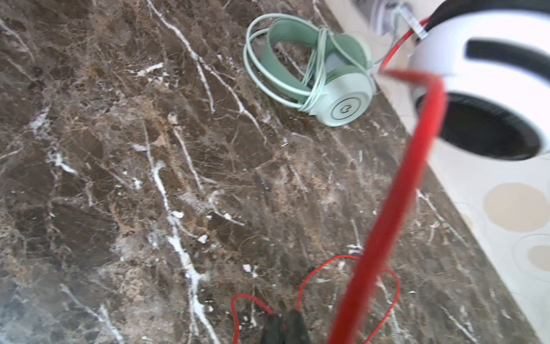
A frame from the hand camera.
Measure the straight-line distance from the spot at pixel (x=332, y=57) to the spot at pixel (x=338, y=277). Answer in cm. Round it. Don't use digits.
thirty-four centimetres
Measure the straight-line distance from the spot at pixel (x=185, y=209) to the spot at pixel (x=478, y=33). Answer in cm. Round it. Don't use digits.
twenty-nine centimetres
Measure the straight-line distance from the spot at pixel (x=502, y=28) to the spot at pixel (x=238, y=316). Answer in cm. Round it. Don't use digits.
thirty-one centimetres
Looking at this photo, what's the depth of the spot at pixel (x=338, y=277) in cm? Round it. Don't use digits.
thirty-seven centimetres
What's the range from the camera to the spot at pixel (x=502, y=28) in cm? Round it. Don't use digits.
eleven centimetres
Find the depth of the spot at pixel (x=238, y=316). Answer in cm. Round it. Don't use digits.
twenty-nine centimetres
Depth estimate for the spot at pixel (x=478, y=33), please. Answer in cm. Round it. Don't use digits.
twelve centimetres
